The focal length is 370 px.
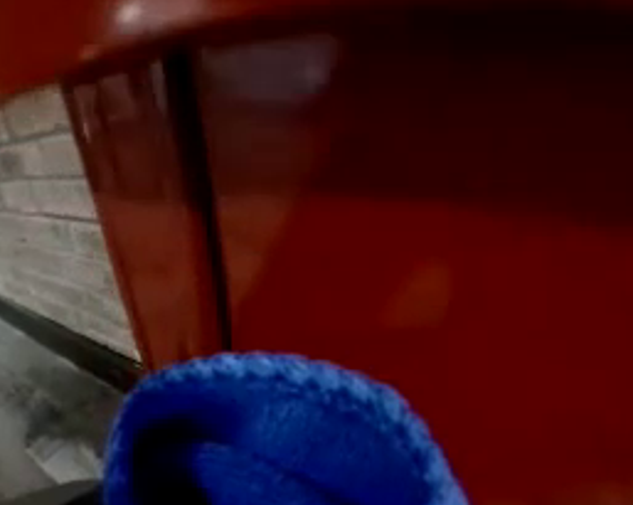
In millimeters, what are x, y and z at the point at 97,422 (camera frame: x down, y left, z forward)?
(297, 352, 517)

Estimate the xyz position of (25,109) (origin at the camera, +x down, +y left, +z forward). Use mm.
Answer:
(-195, 335, 351)

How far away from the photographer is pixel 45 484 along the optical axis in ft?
1.31

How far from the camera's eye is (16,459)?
420 millimetres

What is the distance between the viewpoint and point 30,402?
1.721 ft

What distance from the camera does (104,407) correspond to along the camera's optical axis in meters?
0.55

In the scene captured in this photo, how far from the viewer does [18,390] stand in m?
0.54

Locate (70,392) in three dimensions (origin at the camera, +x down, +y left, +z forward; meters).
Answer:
(0.271, 0.445, 0.562)

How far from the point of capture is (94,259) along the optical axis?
44.7 cm

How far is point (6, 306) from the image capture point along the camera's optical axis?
26.82 inches

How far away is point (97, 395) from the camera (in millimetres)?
566

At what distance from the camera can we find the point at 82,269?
18.53 inches
